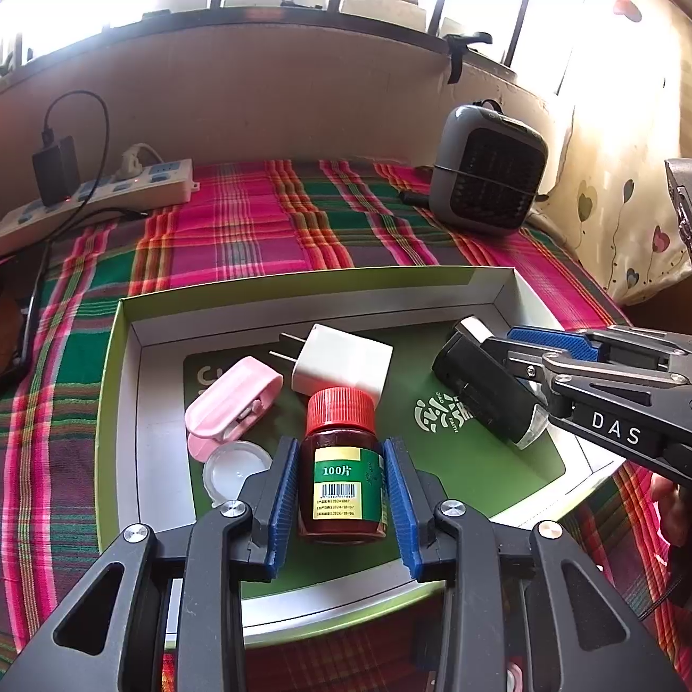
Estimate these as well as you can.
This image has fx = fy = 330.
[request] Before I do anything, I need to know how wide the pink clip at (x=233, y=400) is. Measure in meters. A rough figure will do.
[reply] about 0.02 m
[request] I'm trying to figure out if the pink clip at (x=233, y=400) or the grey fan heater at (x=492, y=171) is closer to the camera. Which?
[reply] the pink clip
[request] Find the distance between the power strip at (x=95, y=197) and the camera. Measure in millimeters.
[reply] about 220 mm
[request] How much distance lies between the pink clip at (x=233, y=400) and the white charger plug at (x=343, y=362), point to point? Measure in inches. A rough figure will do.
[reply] about 2 in
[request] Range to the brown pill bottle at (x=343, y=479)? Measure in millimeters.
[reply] about 101 mm
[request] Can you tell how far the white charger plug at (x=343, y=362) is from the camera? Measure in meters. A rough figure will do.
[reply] about 0.14 m
